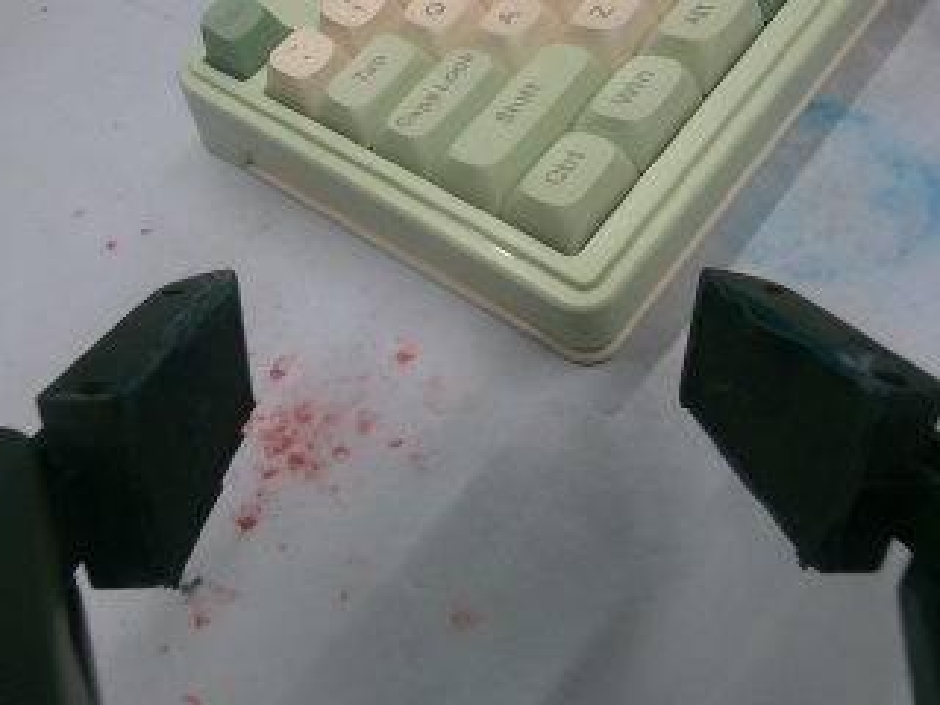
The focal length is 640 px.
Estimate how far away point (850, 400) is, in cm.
7.2
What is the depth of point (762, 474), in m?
0.09
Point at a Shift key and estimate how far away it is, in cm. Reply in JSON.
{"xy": [524, 121], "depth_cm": 13.0}
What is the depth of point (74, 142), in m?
0.23
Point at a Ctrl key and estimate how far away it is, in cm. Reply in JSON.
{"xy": [580, 180], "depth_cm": 12.1}
